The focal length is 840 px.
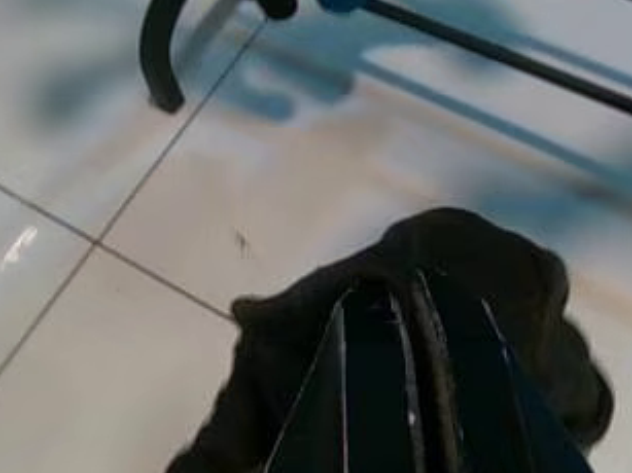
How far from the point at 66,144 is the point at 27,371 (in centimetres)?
25.0

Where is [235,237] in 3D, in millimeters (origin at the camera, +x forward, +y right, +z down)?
(820, -78, 0)

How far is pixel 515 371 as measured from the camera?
81mm

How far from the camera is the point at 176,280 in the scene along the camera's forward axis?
31.78 inches

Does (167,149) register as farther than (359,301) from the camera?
Yes

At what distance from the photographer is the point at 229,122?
882mm

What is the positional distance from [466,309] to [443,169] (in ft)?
2.45

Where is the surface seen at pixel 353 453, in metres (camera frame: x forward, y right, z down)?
(0.073, 0.003, 0.018)

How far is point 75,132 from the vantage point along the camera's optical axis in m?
0.91

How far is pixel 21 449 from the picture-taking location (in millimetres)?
762

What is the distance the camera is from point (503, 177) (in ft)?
2.66

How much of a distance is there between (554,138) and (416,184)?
0.14 meters

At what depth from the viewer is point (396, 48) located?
2.936ft

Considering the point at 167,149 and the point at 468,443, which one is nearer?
the point at 468,443

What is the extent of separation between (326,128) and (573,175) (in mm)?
252

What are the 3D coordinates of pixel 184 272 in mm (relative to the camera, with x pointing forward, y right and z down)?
(810, -127, 33)

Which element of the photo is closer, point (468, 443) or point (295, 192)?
point (468, 443)

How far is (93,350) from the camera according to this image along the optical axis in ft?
2.59

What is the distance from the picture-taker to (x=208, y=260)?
2.664ft

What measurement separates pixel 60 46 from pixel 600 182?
62.2 cm
